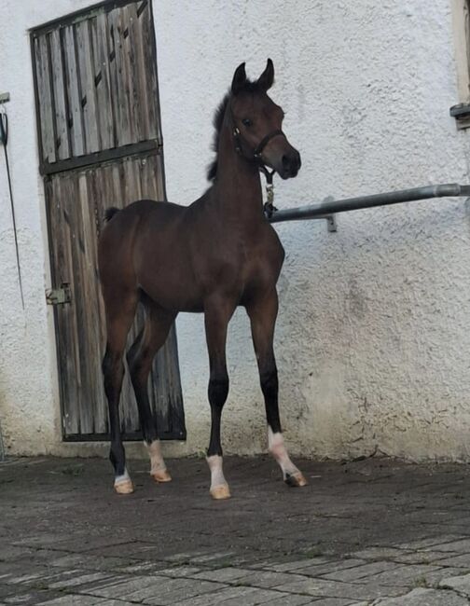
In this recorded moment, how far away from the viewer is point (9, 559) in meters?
5.79

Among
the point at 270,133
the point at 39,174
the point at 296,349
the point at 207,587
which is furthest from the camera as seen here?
the point at 39,174

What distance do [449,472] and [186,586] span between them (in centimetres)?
289

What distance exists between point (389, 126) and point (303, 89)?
0.81 meters

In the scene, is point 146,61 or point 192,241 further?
point 146,61

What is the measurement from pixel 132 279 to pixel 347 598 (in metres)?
4.30

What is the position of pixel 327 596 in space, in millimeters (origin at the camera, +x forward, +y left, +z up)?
(4406, -317, -1001)

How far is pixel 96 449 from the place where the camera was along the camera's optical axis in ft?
33.4

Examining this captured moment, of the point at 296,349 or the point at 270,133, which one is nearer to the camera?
the point at 270,133

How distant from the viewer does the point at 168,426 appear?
9508mm

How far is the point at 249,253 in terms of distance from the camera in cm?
737

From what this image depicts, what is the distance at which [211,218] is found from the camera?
24.8ft

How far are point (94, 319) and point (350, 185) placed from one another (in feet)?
9.31

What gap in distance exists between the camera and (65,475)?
30.4 ft

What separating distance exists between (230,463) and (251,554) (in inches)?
132

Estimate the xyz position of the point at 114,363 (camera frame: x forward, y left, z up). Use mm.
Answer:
(8469, 792, -395)

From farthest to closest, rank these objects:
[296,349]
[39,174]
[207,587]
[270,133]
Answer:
1. [39,174]
2. [296,349]
3. [270,133]
4. [207,587]

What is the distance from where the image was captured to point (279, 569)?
16.3 feet

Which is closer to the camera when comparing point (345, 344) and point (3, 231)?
point (345, 344)

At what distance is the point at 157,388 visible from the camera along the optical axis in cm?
961

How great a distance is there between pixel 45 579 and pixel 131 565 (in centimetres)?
36

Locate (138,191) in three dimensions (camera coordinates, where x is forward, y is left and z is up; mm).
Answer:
(9680, 724, 836)

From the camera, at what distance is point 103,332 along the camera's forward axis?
395 inches
